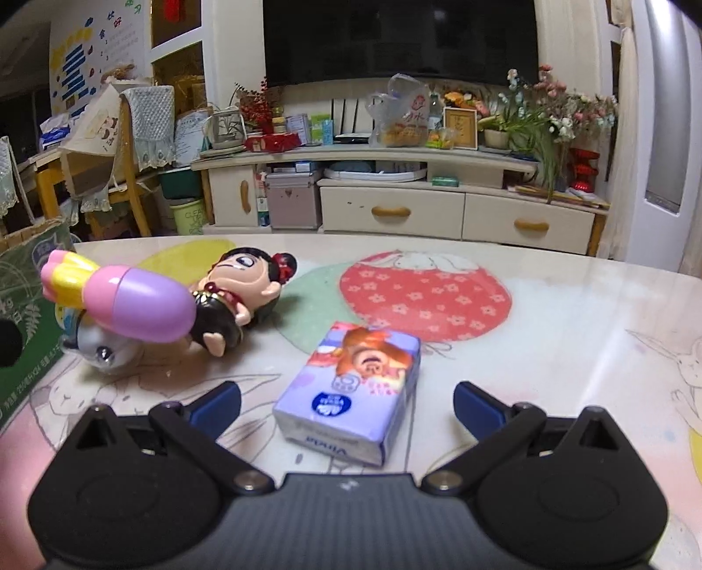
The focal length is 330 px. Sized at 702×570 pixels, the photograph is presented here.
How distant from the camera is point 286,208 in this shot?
1.19 meters

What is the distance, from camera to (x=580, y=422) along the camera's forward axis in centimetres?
6.8

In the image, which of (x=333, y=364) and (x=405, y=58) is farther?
(x=405, y=58)

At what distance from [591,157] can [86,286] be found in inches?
60.28

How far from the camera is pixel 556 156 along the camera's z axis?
3.095 ft

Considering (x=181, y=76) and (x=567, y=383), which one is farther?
(x=181, y=76)

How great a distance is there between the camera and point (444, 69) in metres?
0.99

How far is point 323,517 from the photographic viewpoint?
0.05m

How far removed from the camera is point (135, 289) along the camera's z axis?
13.6cm

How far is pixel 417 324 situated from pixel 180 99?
6.047ft

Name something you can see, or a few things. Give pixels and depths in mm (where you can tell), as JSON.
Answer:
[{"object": "clear round toy", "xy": [99, 347]}, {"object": "purple tissue pack", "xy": [351, 390], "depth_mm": 136}, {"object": "table", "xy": [549, 316], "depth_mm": 212}, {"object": "open cardboard box", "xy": [26, 307]}, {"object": "doll", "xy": [239, 294], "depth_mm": 194}]

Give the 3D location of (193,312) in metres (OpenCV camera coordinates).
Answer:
(-0.082, 0.003, 0.157)

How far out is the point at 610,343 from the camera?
0.18 metres

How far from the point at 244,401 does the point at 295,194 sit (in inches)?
43.27

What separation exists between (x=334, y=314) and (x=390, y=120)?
3.369 ft

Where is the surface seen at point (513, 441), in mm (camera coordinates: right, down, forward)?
(40, 33, 68)

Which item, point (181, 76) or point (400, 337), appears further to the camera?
point (181, 76)

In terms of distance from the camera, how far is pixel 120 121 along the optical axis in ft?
3.24
